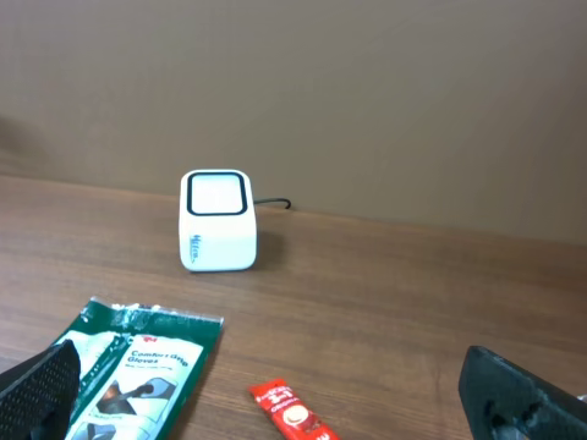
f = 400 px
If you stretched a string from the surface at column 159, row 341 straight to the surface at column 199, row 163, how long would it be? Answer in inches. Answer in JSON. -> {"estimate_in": 14.4}
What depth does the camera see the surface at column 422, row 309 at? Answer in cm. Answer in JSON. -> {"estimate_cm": 42.9}
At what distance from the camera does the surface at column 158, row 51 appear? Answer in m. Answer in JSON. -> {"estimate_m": 0.574}
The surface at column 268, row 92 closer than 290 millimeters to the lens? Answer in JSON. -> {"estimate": false}
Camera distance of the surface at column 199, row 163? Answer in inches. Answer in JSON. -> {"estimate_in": 25.2}
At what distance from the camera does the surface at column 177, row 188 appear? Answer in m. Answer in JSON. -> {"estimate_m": 0.666}
